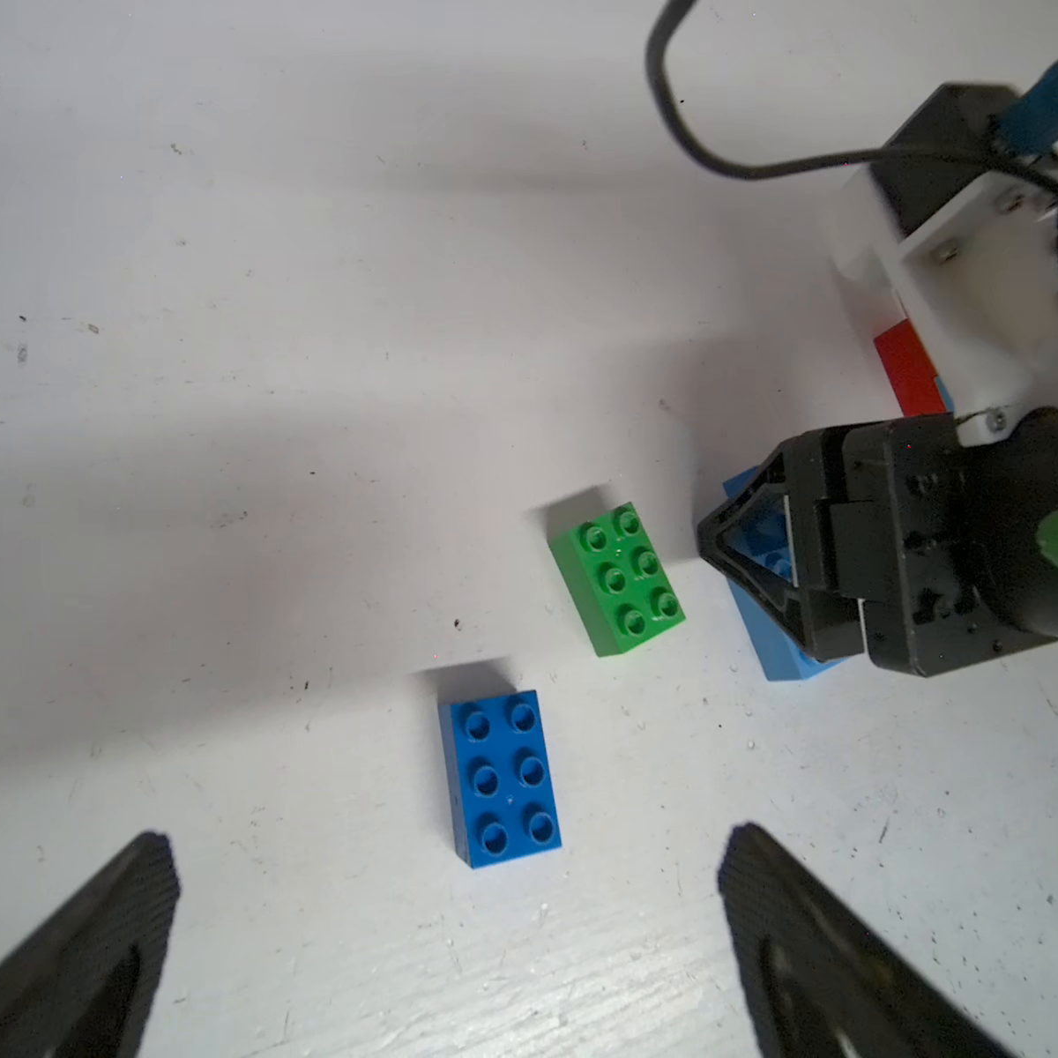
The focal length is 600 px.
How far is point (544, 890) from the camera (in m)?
0.209
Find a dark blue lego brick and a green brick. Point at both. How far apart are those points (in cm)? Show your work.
Dark blue lego brick: pixel (502, 778), depth ≈ 19.7 cm
Green brick: pixel (617, 578), depth ≈ 22.7 cm
Gap across the image ≈ 7.5 cm
Depth gap = 22.7 − 19.7 = 3.0 cm
Straight-line distance = √(gap across the image² + depth gap²) = √(7.5² + 3.0²) = 8.1 cm
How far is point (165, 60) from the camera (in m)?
0.262
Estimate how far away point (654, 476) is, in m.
0.266
